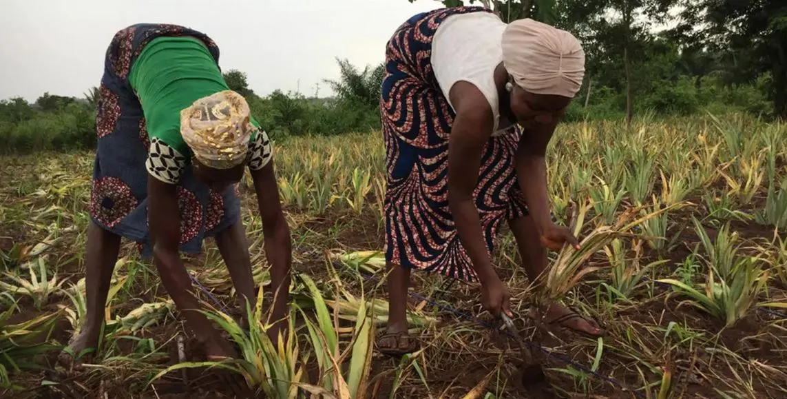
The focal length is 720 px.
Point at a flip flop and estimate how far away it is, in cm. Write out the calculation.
Location: (572, 317)
Endpoints: (528, 311), (604, 331)
Size in the image = √((604 - 528)² + (331 - 311)²) = 79 px
Real size ≈ 25.2 cm
Distance = focal length · real size / size in the image = 720 · 25.2 / 79 = 229.7 cm
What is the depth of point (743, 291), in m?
2.193
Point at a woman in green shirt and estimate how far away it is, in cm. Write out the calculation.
Location: (176, 175)
Endpoints: (158, 26), (209, 356)
Size in the image = √((209 - 158)² + (356 - 26)²) = 334 px
Real size ≈ 97.3 cm
Distance = focal length · real size / size in the image = 720 · 97.3 / 334 = 209.7 cm
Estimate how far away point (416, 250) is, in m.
2.316
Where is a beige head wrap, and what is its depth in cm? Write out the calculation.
Location: (543, 58)
Endpoints: (504, 32), (582, 83)
Size in the image = √((582 - 504)² + (83 - 32)²) = 93 px
Real size ≈ 23.4 cm
Distance = focal length · real size / size in the image = 720 · 23.4 / 93 = 181.2 cm
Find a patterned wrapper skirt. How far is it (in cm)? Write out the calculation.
Location: (429, 158)
Endpoints: (411, 18), (453, 276)
Size in the image = √((453 - 411)² + (276 - 18)²) = 261 px
Real size ≈ 83.0 cm
Distance = focal length · real size / size in the image = 720 · 83.0 / 261 = 229.0 cm
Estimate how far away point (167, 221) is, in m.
1.952
